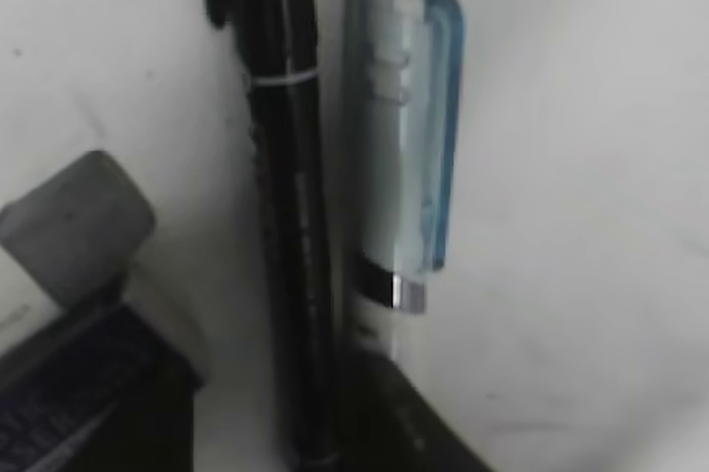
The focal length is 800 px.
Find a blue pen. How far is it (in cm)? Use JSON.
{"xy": [400, 149], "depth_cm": 11.3}
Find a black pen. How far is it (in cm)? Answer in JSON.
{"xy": [285, 248], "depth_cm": 11.4}
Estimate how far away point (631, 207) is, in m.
0.125
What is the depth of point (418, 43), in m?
0.107
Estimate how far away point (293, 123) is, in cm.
10.7
